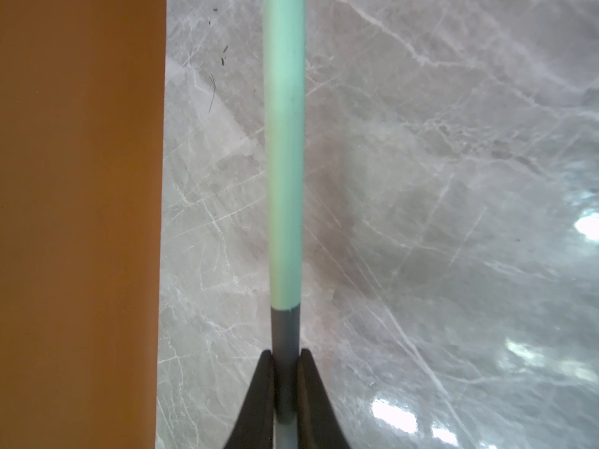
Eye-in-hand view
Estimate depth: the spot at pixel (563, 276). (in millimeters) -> 89
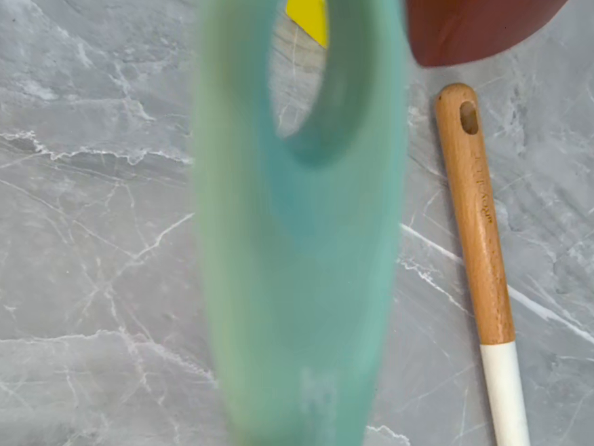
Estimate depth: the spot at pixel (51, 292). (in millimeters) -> 204
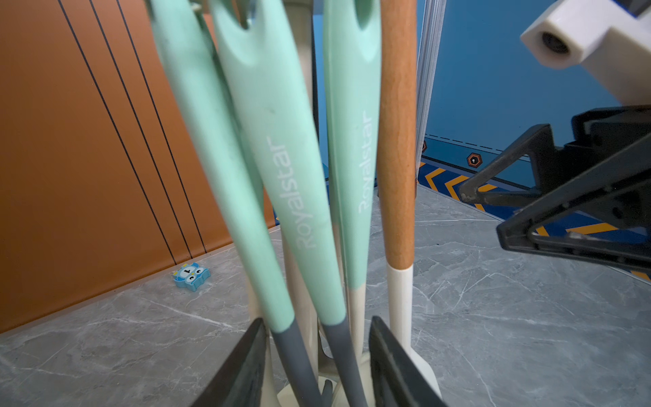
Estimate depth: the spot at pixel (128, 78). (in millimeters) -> 414
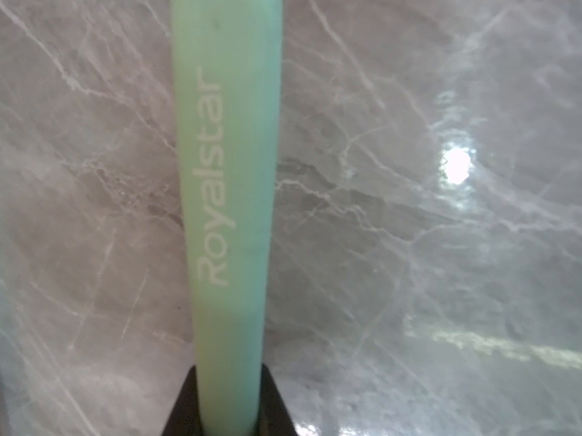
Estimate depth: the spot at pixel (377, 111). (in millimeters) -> 91
